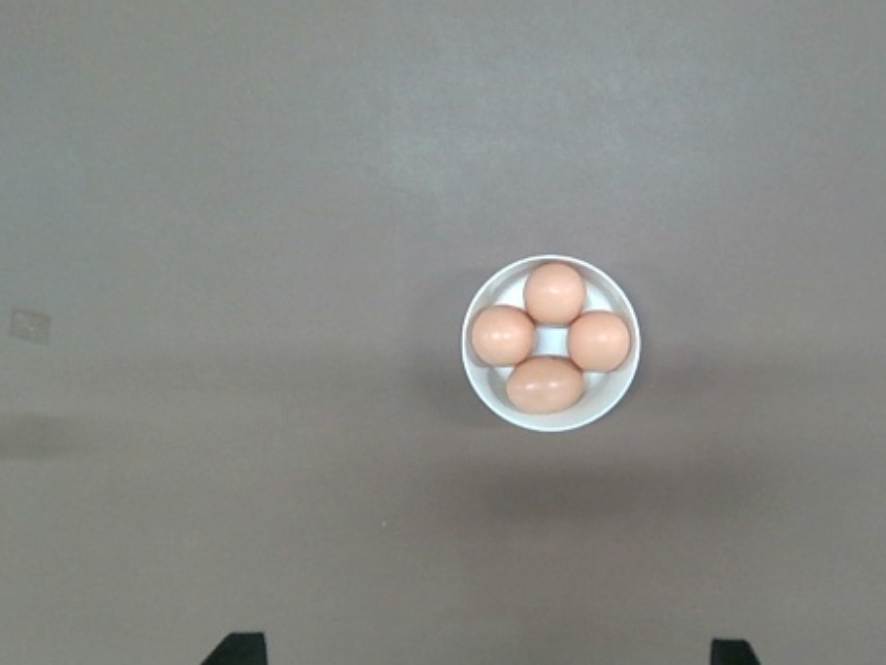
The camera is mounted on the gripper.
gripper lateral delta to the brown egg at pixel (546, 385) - Right: 0.015 m
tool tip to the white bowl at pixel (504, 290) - 0.387 m
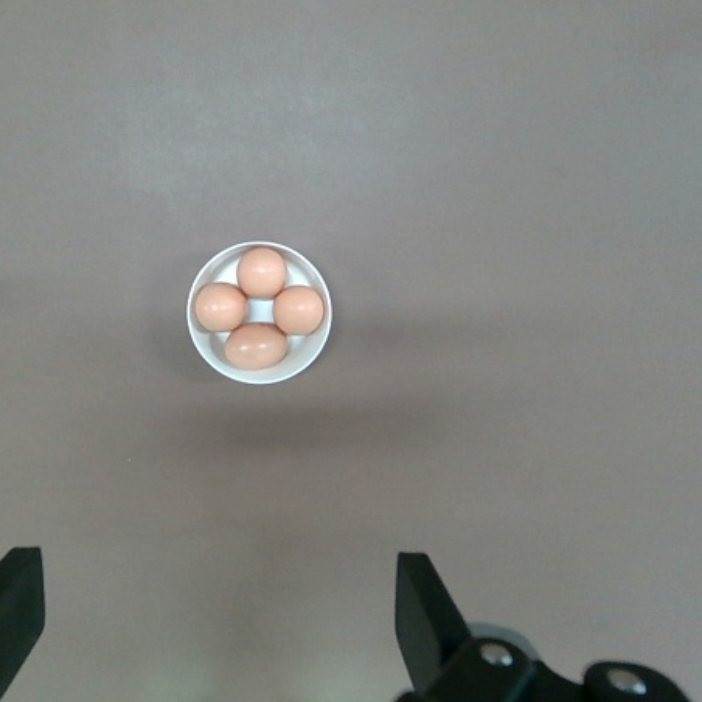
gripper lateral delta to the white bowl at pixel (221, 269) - Left: 0.023 m
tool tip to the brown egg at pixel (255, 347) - 0.347 m
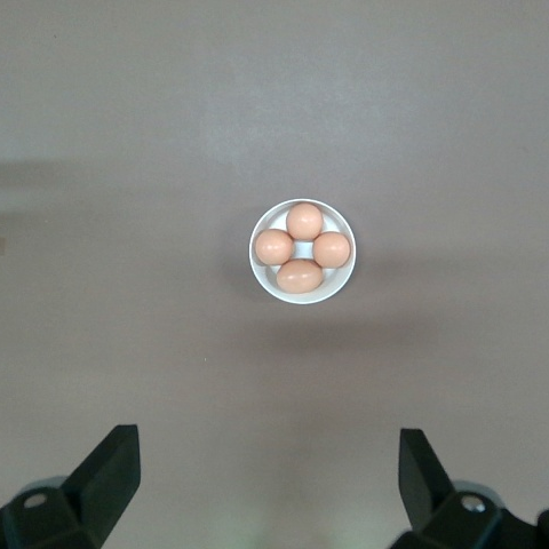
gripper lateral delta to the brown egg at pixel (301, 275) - Right: 0.013 m
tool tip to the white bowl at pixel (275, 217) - 0.380 m
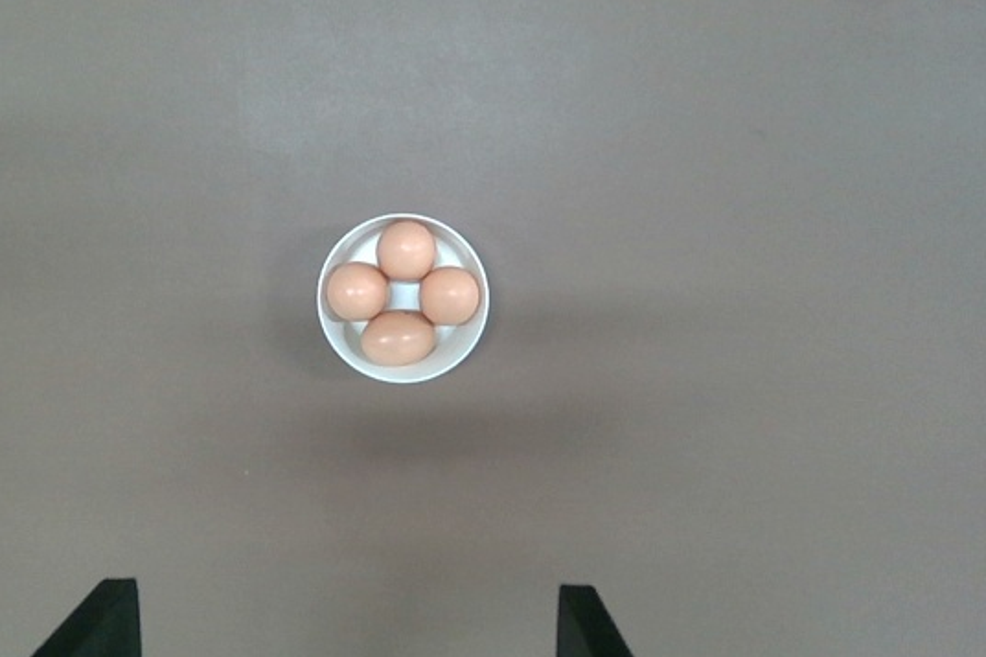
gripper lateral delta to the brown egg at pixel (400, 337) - Right: 0.013 m
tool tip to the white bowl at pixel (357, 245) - 0.379 m
